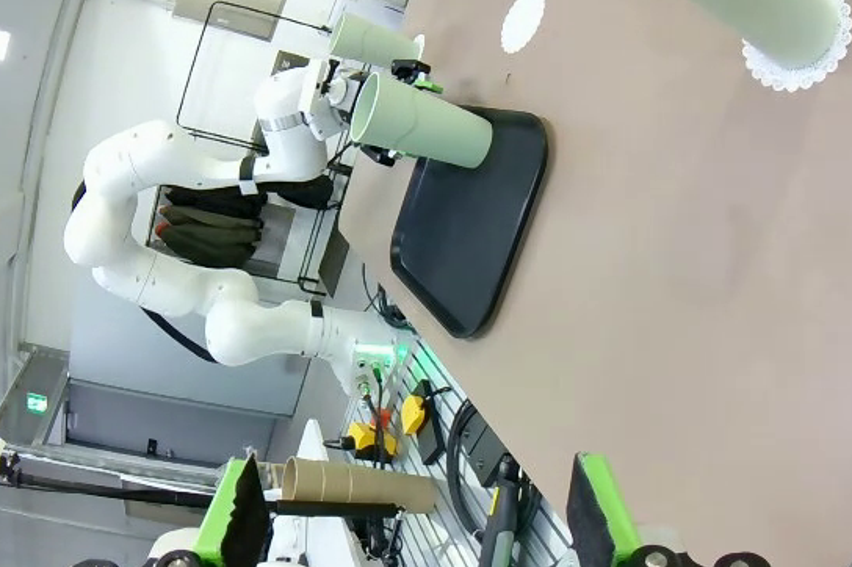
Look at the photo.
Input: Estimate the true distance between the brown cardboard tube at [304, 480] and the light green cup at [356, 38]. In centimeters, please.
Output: 75.9 centimeters.
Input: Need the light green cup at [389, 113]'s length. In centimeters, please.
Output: 17.3 centimeters.
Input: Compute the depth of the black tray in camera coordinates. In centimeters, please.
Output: 71.3 centimeters.
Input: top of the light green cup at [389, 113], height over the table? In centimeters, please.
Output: 16.2 centimeters.
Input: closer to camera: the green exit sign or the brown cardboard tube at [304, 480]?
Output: The brown cardboard tube.
